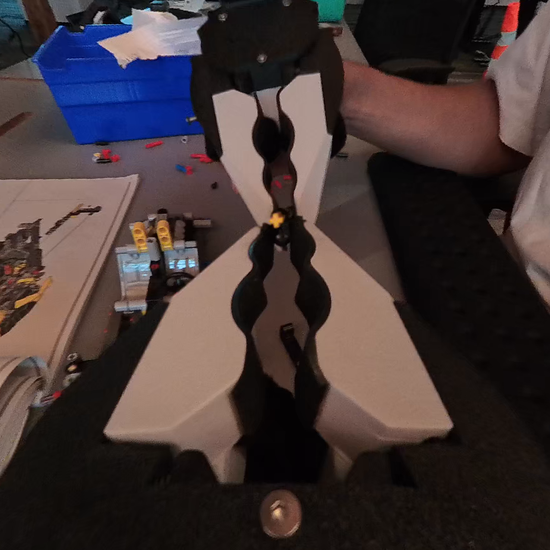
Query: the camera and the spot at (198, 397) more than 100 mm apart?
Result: Nope
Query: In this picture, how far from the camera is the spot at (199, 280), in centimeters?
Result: 10.5 cm
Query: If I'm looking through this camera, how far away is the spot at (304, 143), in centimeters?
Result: 19.0 cm
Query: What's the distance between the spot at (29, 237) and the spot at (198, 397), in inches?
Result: 13.2 in
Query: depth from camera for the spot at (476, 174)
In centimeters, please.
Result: 36.6 cm
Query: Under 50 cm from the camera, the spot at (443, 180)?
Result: Yep
